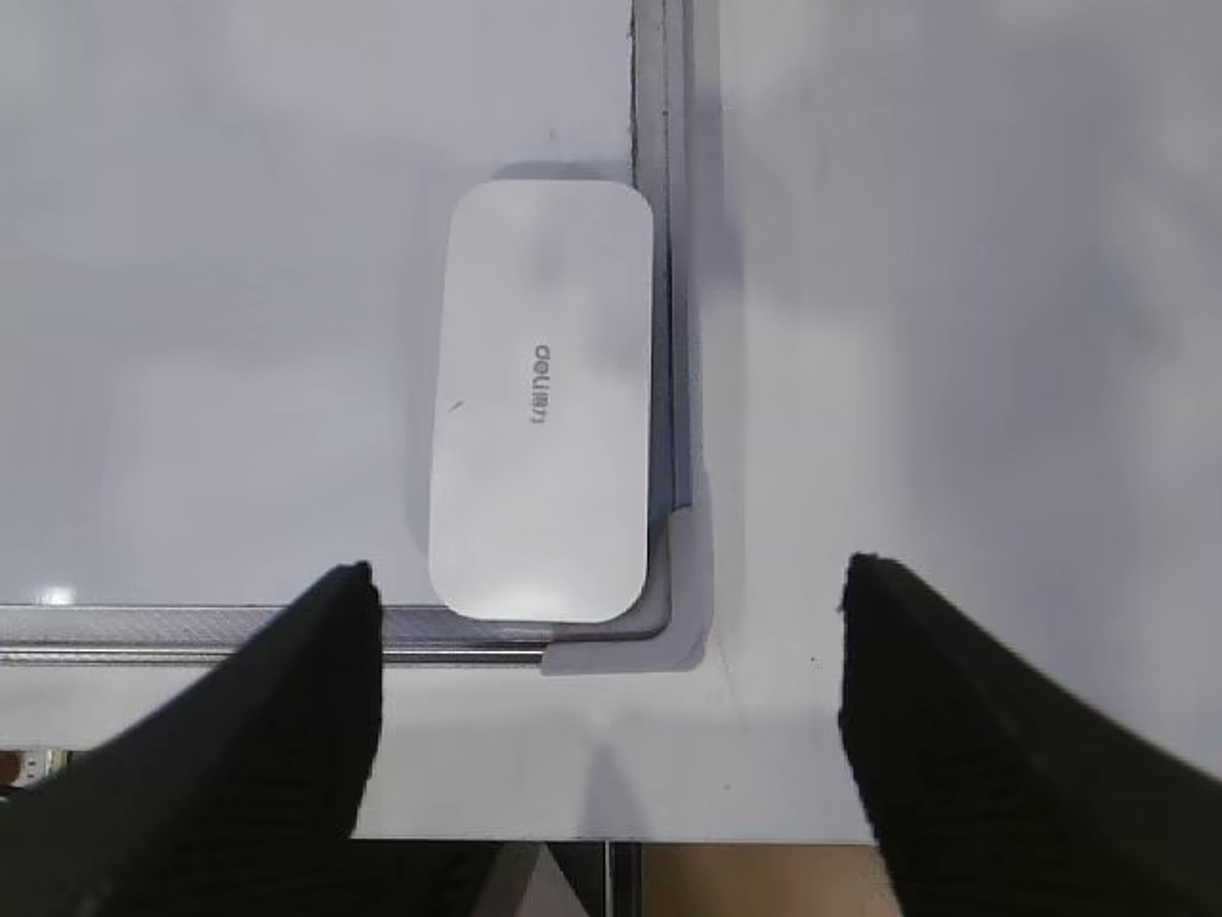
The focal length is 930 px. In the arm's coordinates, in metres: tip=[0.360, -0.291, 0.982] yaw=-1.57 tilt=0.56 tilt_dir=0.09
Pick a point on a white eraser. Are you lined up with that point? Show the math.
White eraser: pixel (539, 398)
Going straight down, the gripper lands at: (623, 584)
Offset right in the picture ≈ -0.023 m
Offset up in the picture ≈ 0.051 m
Picture right, in the arm's axes = (cos(yaw), sin(yaw)) = (cos(-1.57), sin(-1.57)) = (0.001, -1.000)
Picture up, in the arm's axes = (-sin(yaw), cos(yaw)) = (1.000, 0.001)
Move = offset right × picture right + offset up × picture up = -0.023 × (0.001, -1.000) + 0.051 × (1.000, 0.001) = (0.051, 0.023) m
New position = tip + move = (0.360, -0.291) + (0.051, 0.023) = (0.411, -0.268) m
Length of the move = √(0.051² + 0.023²) = 0.056 m
Lined up (within 0.02 m)? 0.056 ≥ 0.02, so no
